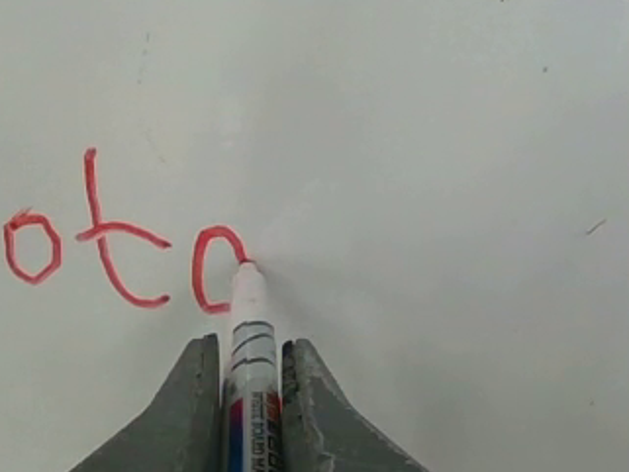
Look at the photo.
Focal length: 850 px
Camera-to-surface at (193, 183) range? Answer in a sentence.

The camera's distance to the surface at (193, 183) comes out to 7.7 inches.

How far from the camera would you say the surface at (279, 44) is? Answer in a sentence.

The camera sees the surface at (279, 44) at a depth of 7.0 inches.

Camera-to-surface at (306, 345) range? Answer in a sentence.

The picture puts the surface at (306, 345) at a depth of 5.4 inches.

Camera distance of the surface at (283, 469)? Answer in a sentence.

From the viewpoint of this photo, the surface at (283, 469) is 4.4 inches away.

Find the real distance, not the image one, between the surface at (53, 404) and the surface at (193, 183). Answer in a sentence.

The estimated distance from the surface at (193, 183) to the surface at (53, 404) is 3.3 inches.

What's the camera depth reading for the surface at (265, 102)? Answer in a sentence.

From where the picture was taken, the surface at (265, 102) is about 7.2 inches away.

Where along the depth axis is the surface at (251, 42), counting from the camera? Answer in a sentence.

The camera is separated from the surface at (251, 42) by 7.0 inches.

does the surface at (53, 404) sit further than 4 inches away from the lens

Yes

